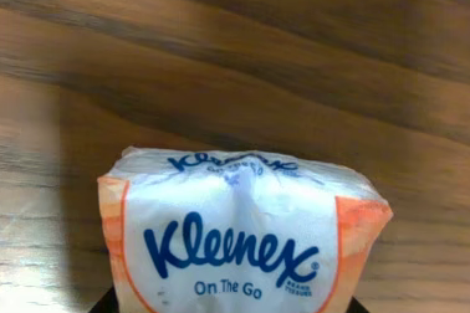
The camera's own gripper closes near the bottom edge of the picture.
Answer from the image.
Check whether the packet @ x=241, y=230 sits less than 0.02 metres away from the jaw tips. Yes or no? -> no
